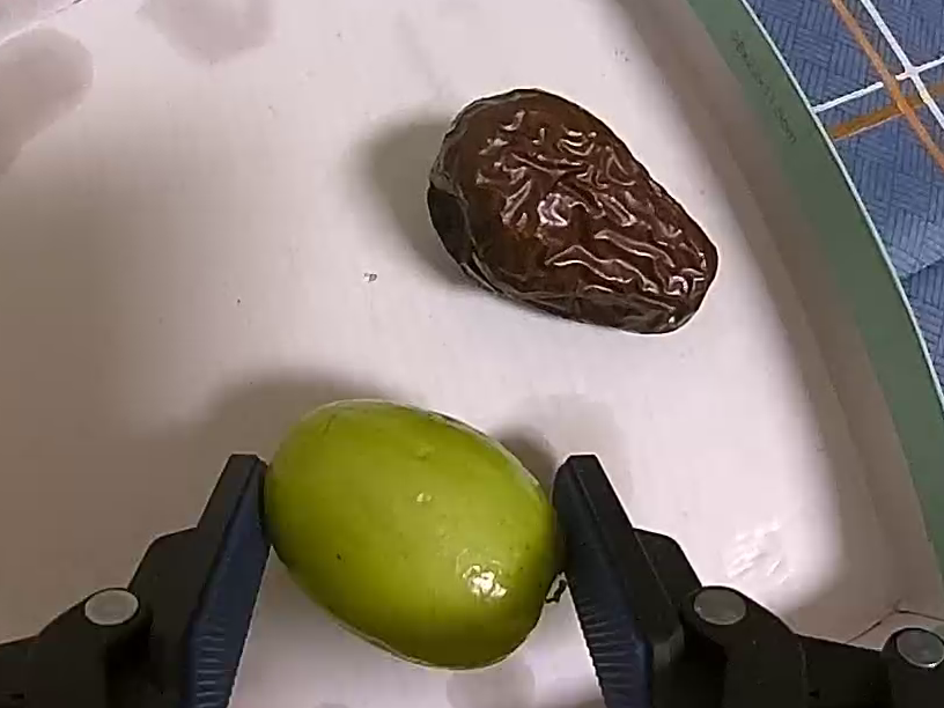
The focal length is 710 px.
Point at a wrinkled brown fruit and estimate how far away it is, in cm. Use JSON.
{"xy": [570, 225], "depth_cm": 11.6}
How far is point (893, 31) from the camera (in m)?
0.152
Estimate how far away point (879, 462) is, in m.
0.116
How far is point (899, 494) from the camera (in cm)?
11.1
